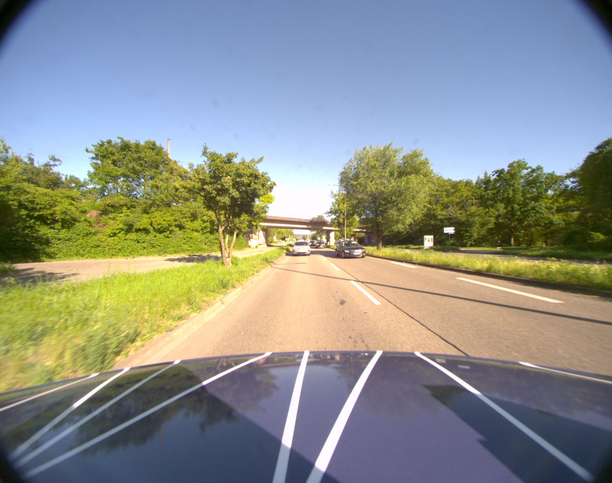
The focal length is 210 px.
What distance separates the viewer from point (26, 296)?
5.09 metres

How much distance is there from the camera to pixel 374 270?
11.3 m

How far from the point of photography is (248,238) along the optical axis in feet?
111

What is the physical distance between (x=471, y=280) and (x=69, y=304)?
1189 centimetres

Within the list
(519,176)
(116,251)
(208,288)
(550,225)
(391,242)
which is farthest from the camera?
(391,242)

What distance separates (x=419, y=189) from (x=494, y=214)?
88.7 ft

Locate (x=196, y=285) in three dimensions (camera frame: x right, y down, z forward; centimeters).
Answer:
(-356, 134, 693)

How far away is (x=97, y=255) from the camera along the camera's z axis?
15.5 meters

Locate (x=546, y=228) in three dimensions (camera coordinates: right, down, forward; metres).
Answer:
(44.37, -2.92, 39.76)

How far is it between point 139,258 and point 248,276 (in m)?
13.2

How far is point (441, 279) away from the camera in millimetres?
8463

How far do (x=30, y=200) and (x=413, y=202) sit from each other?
2459 cm

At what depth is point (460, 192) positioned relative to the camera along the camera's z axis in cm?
4373

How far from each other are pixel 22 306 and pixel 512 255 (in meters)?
32.0

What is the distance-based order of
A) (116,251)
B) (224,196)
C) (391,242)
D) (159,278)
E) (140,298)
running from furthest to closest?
(391,242), (116,251), (224,196), (159,278), (140,298)

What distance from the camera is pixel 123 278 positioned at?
7264 mm

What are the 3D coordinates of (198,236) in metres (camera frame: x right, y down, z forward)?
(-10.55, -0.68, 20.77)

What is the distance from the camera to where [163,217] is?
1855 cm

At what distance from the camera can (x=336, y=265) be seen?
45.5 ft

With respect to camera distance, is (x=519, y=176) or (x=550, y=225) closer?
(x=519, y=176)

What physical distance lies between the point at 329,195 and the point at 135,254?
3267 centimetres

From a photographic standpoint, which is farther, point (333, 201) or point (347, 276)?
point (333, 201)

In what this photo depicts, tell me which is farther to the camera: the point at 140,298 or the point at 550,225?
the point at 550,225
